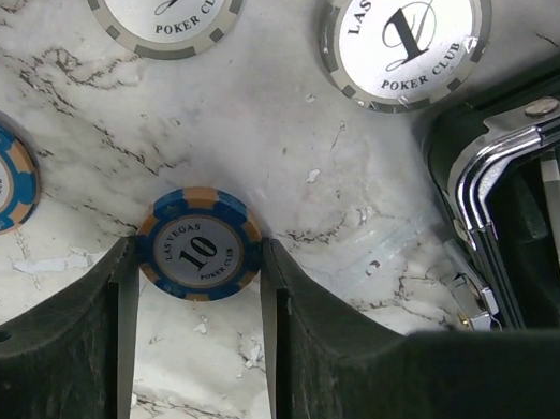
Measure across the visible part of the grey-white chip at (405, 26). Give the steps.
Actual span: about 4.0 cm
Edge pixels: (319, 46), (490, 8)
Apparent span = sqrt((490 - 319)^2 + (46 - 8)^2) = 175 px
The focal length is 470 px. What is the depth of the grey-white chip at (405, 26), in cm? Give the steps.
Distance from the camera = focal length * actual span / apparent span = 470 * 4.0 / 175 = 10.7 cm
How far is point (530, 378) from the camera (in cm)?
3.2
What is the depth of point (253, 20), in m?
0.119
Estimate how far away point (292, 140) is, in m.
0.134
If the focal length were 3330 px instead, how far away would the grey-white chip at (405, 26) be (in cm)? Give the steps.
Distance from the camera = focal length * actual span / apparent span = 3330 * 4.0 / 175 = 76.1 cm
